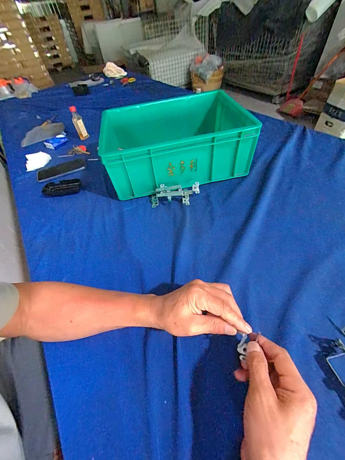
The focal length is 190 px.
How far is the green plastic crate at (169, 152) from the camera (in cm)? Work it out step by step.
Edges: (98, 155), (261, 123)
Physical size ≈ 51.5 cm
Apparent size = √((261 - 98)² + (155 - 123)²) = 166 px
Distance = focal length × physical size / apparent size = 190 × 51.5 / 166 = 58.9 cm
